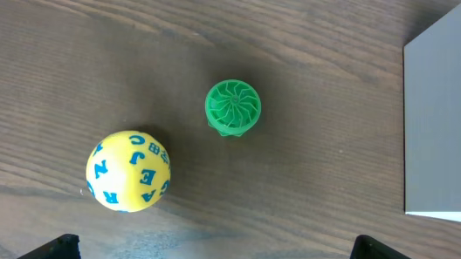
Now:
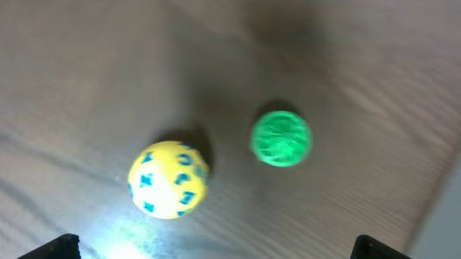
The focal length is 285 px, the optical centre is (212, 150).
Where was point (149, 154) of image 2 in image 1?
[100, 144]
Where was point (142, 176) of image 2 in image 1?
[96, 165]
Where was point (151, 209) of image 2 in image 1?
[114, 200]
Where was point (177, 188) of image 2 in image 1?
[134, 168]
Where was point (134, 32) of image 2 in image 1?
[68, 51]
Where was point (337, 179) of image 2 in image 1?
[302, 133]
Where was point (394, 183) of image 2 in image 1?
[358, 123]
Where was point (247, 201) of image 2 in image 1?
[220, 178]
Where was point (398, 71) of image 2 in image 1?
[325, 24]
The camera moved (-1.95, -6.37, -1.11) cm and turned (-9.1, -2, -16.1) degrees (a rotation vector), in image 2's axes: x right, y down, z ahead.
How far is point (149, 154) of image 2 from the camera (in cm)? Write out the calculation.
Same point in image 1: (100, 144)
Lens distortion: small
With the camera's turn undone = (100, 144) rotated by (9.1, 2, 16.1) degrees = (121, 69)
Parallax in y = 69 − 154 = -85 px
Pixels from centre = 69 − 150 = -81 px
Depth = (focal length × move down − pixels from centre × move ahead) / parallax = (285 × (-6.37) − (-81) × (-1.11)) / (-85) = (-1815.45 − 89.91) / (-85) = -1905.36 / (-85) = 22.4 cm
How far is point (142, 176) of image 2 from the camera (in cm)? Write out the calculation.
Same point in image 1: (96, 165)
Lens distortion: small
With the camera's turn undone = (96, 165) rotated by (9.1, 2, 16.1) degrees = (113, 89)
Parallax in y = 89 − 176 = -87 px
Pixels from centre = 89 − 150 = -61 px
Depth = (focal length × move down − pixels from centre × move ahead) / parallax = (285 × (-6.37) − (-61) × (-1.11)) / (-87) = (-1815.45 − 67.71) / (-87) = -1883.16 / (-87) = 21.6 cm
